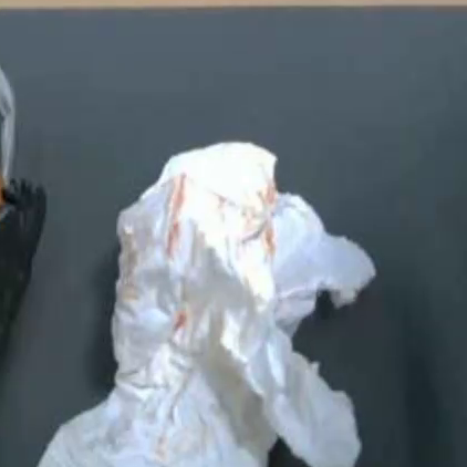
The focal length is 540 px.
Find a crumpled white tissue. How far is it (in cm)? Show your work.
Pixel: (210, 349)
Edges: (112, 334), (354, 415)
Size in pixels = sqrt((354 - 112)^2 + (415 - 334)^2) = 255 px
True size ≈ 5.0 cm
Distance from the camera = focal length * true size / size in pixels = 540 * 5.0 / 255 = 10.6 cm
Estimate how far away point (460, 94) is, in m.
0.189
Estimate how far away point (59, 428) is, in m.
0.120
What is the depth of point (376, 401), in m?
0.127
